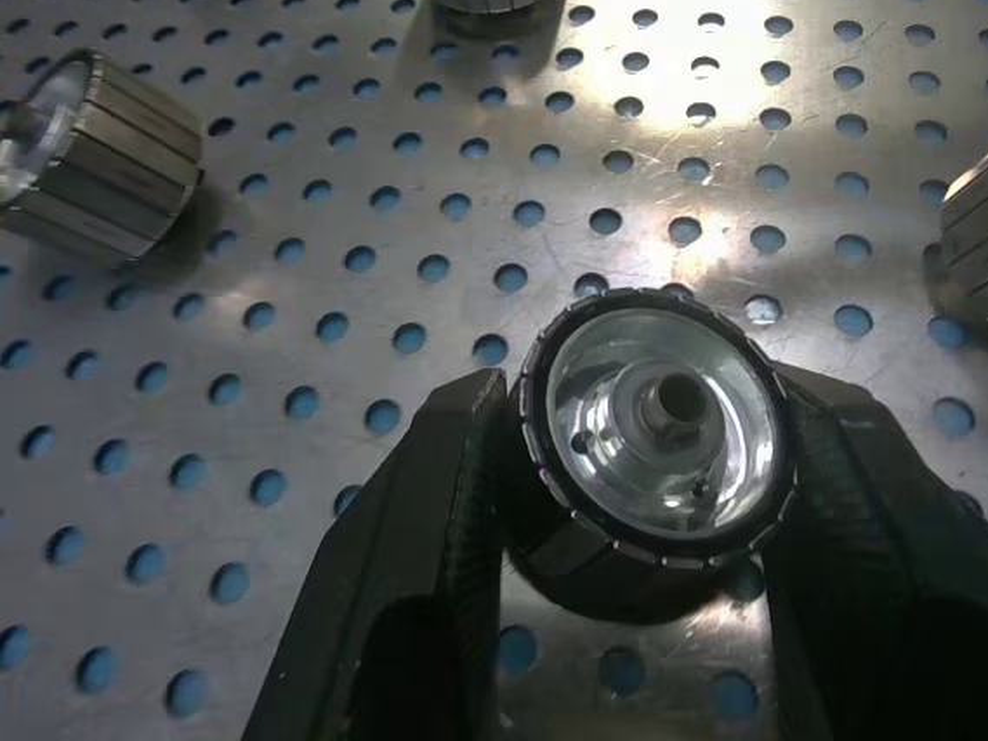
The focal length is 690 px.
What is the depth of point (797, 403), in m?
0.090
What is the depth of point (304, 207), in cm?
14.2
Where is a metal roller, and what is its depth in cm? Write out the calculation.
Position in the image: (98, 150)
Edges: (45, 242), (145, 83)
Size in pixels = sqrt((145 - 45)^2 + (242 - 83)^2) = 188 px
Actual size: about 3.4 cm
Distance from the camera = focal length * actual size / size in pixels = 690 * 3.4 / 188 = 12.5 cm
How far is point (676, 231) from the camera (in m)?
0.130
